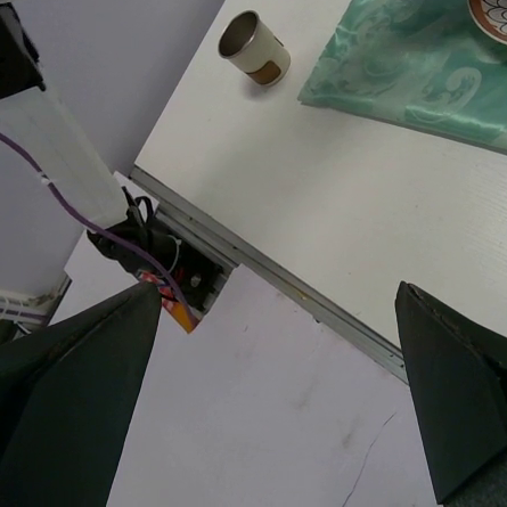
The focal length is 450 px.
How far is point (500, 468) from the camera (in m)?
0.075
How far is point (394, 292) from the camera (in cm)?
45.7
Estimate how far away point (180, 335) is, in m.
0.628
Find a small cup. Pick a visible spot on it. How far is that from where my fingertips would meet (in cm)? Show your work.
Where the fingertips would meet: pixel (277, 290), depth ~ 14.9 cm
Small cup: pixel (254, 48), depth ~ 61.6 cm
Forward = object depth - fingertip depth = 61.6 - 14.9 = 46.7 cm
Right of the fingertips ~ -5.2 cm
Down from the fingertips ~ -28.3 cm
Straight-line distance = sqrt(forward**2 + right**2 + down**2) = sqrt(46.7**2 + (-5.2)**2 + (-28.3)**2) = 54.9 cm
